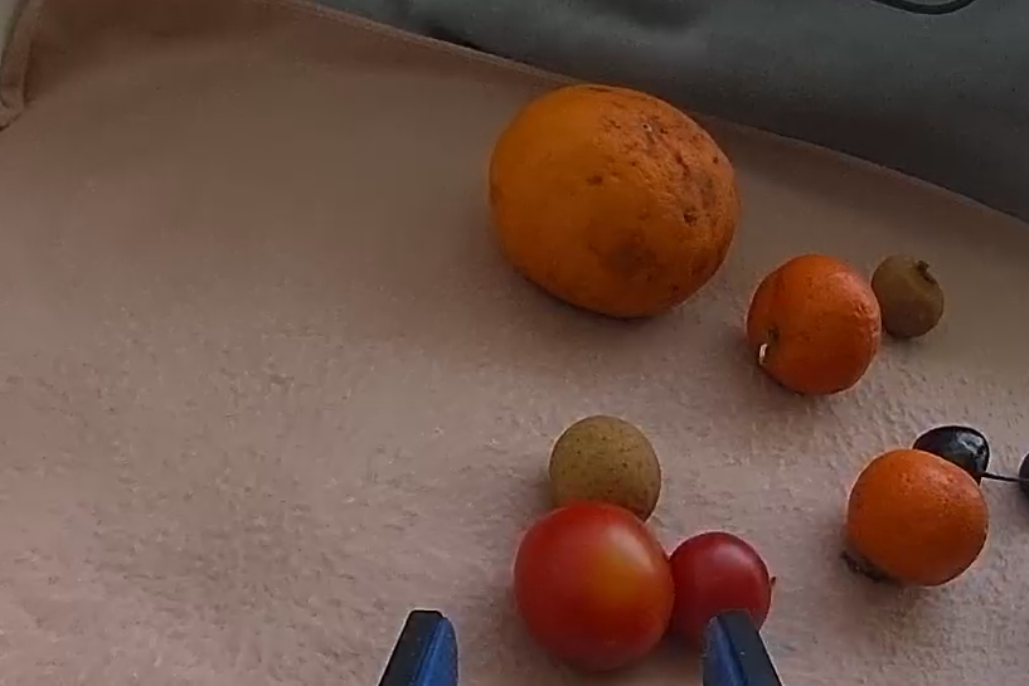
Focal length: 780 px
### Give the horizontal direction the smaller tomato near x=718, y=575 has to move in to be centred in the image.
left

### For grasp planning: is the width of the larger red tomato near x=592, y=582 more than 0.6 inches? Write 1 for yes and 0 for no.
1

